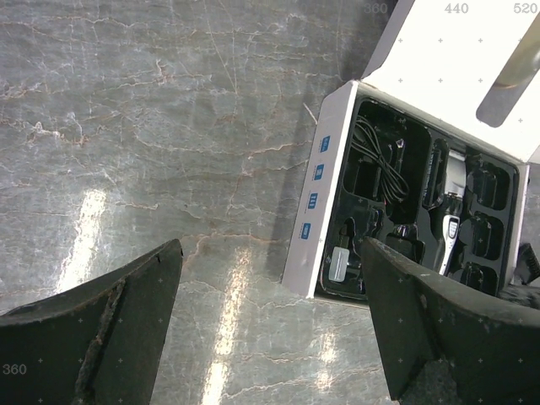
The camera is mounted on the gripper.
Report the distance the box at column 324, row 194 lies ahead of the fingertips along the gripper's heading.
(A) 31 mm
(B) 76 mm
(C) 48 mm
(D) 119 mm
D

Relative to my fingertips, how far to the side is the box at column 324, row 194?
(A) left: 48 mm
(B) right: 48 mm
B

